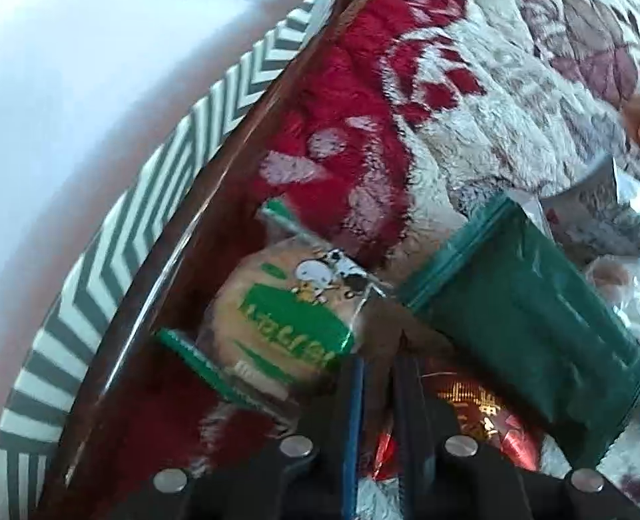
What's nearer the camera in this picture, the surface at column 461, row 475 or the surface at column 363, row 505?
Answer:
The surface at column 461, row 475
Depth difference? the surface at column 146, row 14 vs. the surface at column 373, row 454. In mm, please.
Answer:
About 82 mm
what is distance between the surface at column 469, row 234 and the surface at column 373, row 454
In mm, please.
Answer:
About 74 mm
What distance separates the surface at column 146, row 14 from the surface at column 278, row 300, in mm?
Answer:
About 189 mm
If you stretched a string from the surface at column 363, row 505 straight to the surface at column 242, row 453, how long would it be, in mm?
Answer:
About 44 mm
